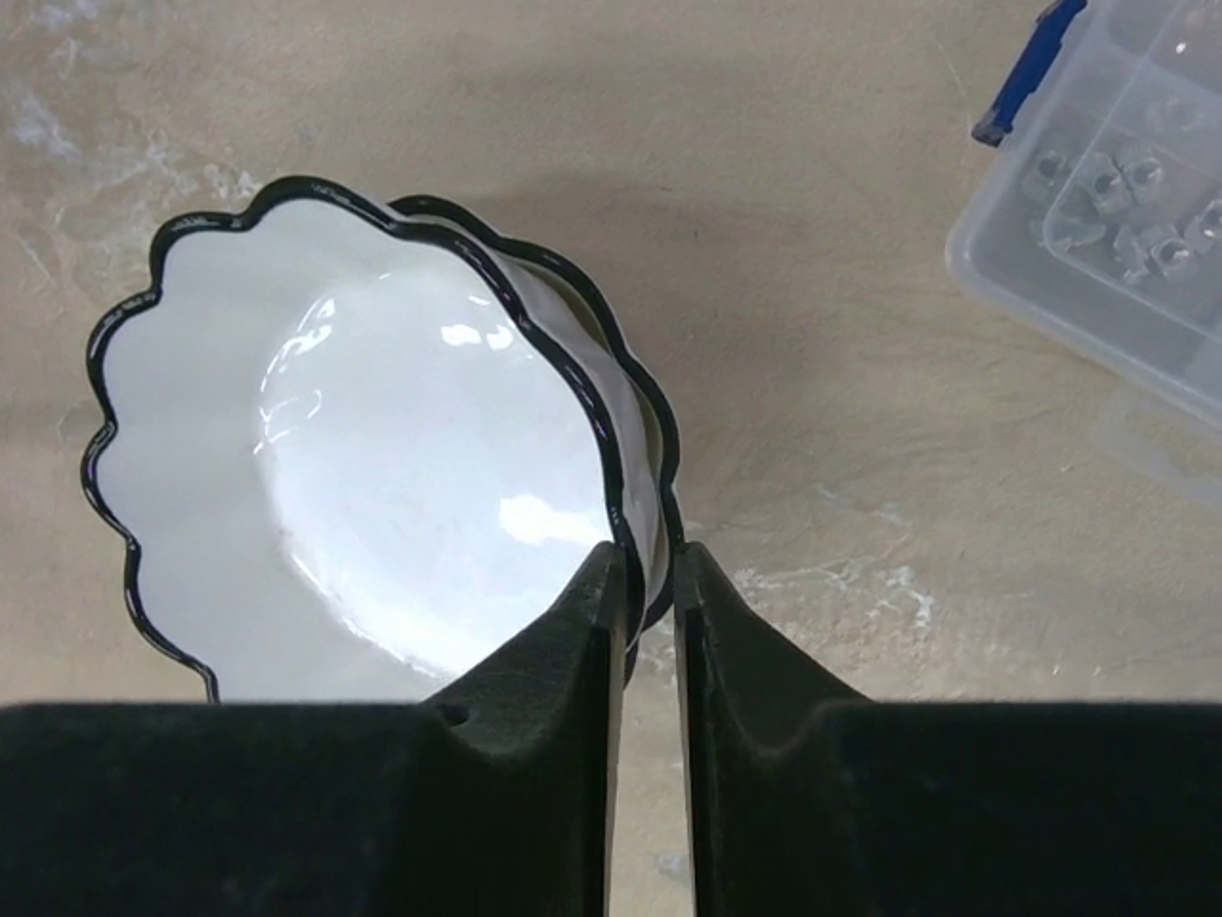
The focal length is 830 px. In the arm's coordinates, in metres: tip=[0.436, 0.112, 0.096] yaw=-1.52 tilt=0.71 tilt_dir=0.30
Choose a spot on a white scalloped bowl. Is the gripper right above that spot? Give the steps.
White scalloped bowl: at (365, 469)
Where the gripper would land: (716, 465)
Gap right in the picture: about -0.080 m
Gap up in the picture: about 0.005 m
Picture right, in the arm's axes = (cos(yaw), sin(yaw)) = (cos(-1.52), sin(-1.52)) = (0.051, -0.999)
Picture up, in the arm's axes = (-sin(yaw), cos(yaw)) = (0.999, 0.051)
Move = gap right * picture right + gap up * picture up = -0.080 * (0.051, -0.999) + 0.005 * (0.999, 0.051) = (0.001, 0.080) m
Goal = tip + move = (0.436, 0.112) + (0.001, 0.080) = (0.437, 0.192) m
Length of the move = sqrt(0.001^2 + 0.080^2) = 0.080 m
Lined up (within 0.02 m)? 0.080 >= 0.02, so no
